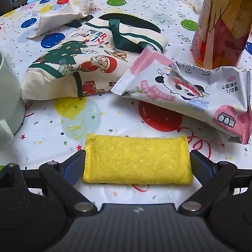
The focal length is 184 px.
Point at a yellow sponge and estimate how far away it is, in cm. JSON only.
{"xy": [137, 161], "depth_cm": 13.5}
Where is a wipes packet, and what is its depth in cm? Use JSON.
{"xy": [188, 92], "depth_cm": 16.1}
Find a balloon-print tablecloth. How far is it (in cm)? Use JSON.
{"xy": [100, 117], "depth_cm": 18.1}
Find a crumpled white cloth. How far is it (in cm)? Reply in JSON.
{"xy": [61, 16], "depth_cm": 25.7}
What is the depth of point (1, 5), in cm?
238.3
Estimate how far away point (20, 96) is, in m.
0.16
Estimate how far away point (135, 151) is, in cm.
14.0
